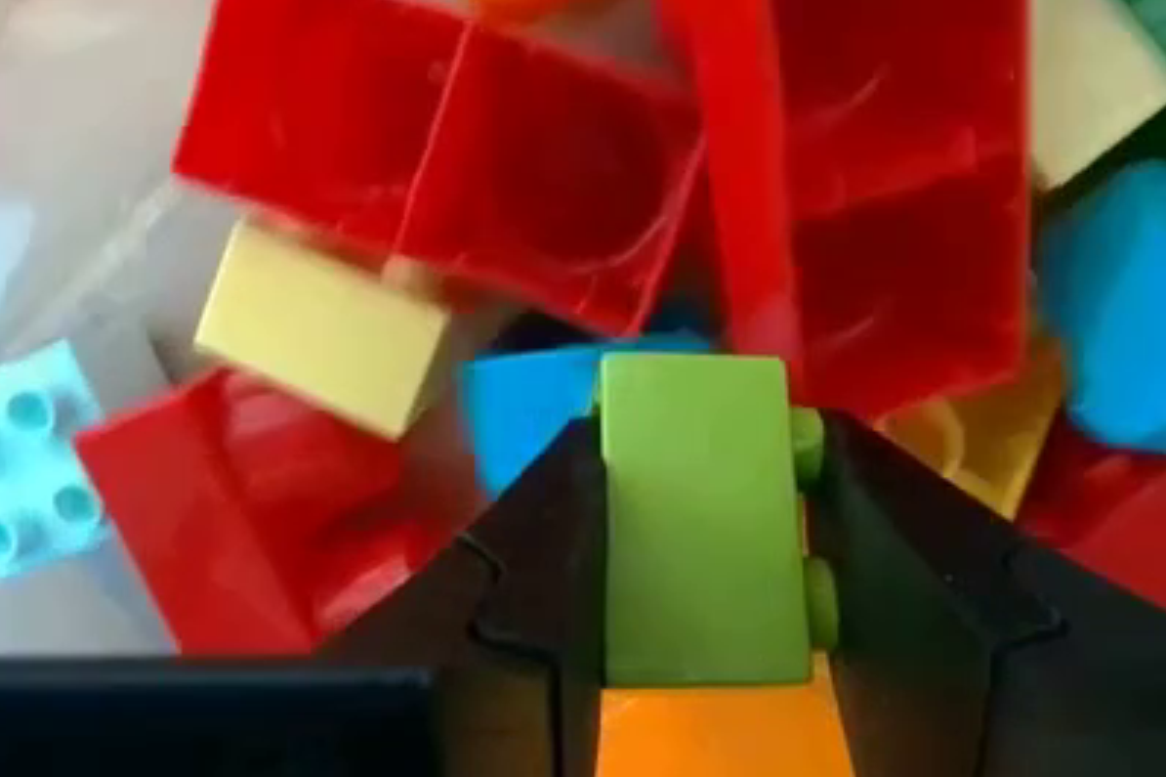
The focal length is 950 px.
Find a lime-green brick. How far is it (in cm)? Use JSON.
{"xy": [710, 625], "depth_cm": 8.7}
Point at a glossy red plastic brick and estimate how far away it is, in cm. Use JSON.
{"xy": [326, 71], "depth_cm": 11.9}
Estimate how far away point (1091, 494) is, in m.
0.13
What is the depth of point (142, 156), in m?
0.16
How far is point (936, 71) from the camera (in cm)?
10.1
